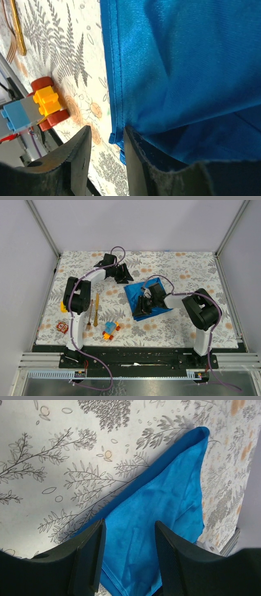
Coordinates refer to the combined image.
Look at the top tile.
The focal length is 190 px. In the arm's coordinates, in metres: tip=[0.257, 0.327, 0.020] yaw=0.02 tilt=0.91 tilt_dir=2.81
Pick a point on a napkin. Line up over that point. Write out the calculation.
Napkin: at (200, 65)
Going straight down, the gripper lands at: (114, 125)
Gap right in the picture ≈ 0.050 m
Gap up in the picture ≈ 0.064 m
Picture right, in the arm's axes = (cos(yaw), sin(yaw)) = (cos(0.02), sin(0.02)) = (1.000, 0.020)
Picture up, in the arm's axes = (-sin(yaw), cos(yaw)) = (-0.020, 1.000)
Move = gap right · picture right + gap up · picture up = 0.050 · (1.000, 0.020) + 0.064 · (-0.020, 1.000) = (0.049, 0.065) m
Goal = tip + move = (0.257, 0.327) + (0.049, 0.065) = (0.306, 0.392) m
Distance to move = √(0.049² + 0.065²) = 0.081 m
Lined up before the move (within 0.02 m)? 0.081 ≥ 0.02, so no
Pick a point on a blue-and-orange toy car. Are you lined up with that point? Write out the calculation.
Blue-and-orange toy car: at (18, 116)
Going straight down, the gripper lands at: (114, 125)
Gap right in the picture ≈ -0.117 m
Gap up in the picture ≈ -0.037 m, after correcting for the viewing angle (in raw pixels, the point is above the landing spot)
Picture right, in the arm's axes = (cos(yaw), sin(yaw)) = (cos(0.02), sin(0.02)) = (1.000, 0.020)
Picture up, in the arm's axes = (-sin(yaw), cos(yaw)) = (-0.020, 1.000)
Move = gap right · picture right + gap up · picture up = -0.117 · (1.000, 0.020) + (-0.037) · (-0.020, 1.000) = (-0.116, -0.039) m
Goal = tip + move = (0.257, 0.327) + (-0.116, -0.039) = (0.141, 0.288) m
Distance to move = √((-0.116)² + (-0.039)²) = 0.122 m
Lined up (within 0.02 m)? 0.122 ≥ 0.02, so no
